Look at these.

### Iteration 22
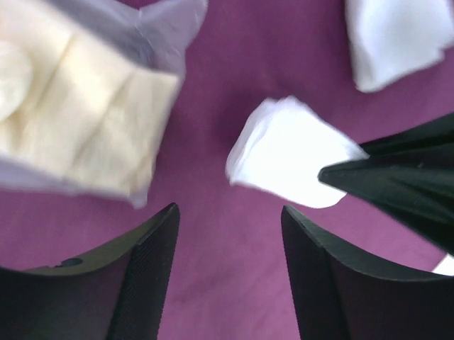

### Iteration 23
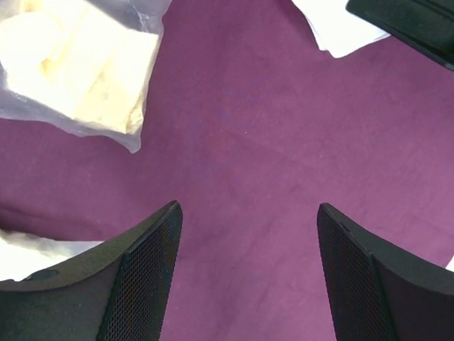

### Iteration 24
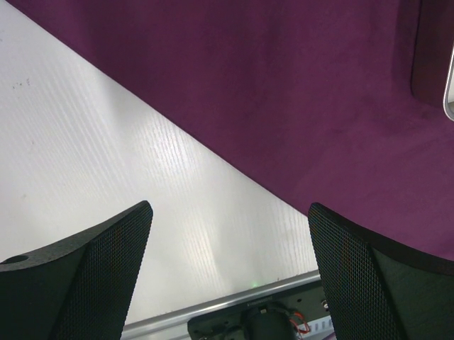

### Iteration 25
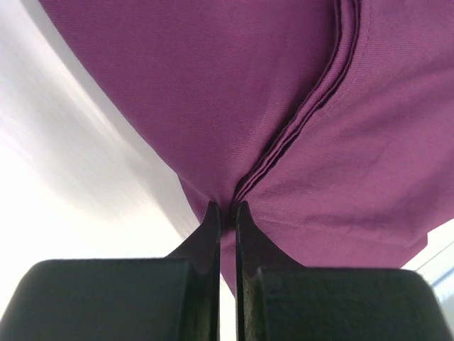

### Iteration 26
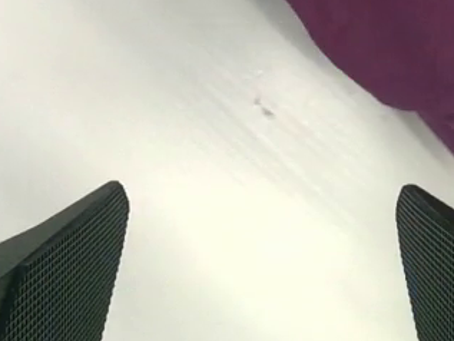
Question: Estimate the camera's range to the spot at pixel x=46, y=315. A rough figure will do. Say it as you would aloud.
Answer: Four inches.

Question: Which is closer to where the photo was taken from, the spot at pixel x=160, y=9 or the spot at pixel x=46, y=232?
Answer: The spot at pixel x=46, y=232.

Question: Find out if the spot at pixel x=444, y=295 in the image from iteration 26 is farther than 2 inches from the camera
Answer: Yes.

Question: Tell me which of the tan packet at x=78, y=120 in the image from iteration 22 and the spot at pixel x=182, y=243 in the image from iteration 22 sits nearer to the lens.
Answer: The tan packet at x=78, y=120 in the image from iteration 22.

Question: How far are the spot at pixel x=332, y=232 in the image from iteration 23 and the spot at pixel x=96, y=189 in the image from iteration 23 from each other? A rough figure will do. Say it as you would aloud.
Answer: Seven inches.

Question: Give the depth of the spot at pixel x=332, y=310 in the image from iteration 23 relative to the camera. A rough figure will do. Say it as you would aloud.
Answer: Five inches.

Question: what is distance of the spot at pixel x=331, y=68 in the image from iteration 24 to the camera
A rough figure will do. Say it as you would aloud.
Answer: Nine inches.

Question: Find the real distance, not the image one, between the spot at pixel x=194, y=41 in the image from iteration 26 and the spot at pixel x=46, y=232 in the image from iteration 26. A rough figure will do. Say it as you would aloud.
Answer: Eight inches.

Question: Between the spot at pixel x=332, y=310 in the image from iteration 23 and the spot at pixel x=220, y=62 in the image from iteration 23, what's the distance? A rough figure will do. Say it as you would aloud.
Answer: Seven inches.

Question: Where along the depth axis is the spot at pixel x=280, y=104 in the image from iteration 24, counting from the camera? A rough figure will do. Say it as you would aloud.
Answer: Ten inches.

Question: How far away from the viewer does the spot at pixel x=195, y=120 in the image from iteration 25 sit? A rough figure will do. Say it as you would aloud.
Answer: Five inches.

